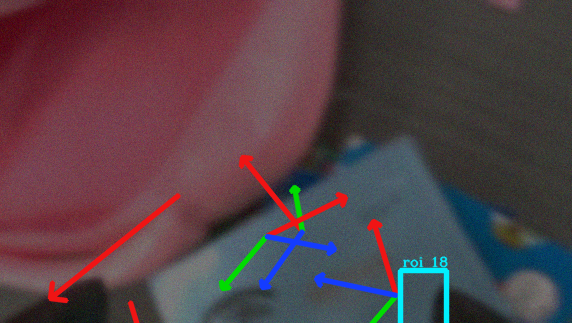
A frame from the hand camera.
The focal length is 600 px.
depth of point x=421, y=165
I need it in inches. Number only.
11.2
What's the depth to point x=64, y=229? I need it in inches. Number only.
12.5
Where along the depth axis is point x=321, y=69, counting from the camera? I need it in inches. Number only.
13.2
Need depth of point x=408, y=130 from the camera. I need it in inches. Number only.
15.9
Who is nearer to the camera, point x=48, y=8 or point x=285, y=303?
point x=285, y=303
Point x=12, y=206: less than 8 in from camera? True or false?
false
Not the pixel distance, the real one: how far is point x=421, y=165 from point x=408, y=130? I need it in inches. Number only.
4.8
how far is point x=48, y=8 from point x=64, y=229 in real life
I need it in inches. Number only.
6.9
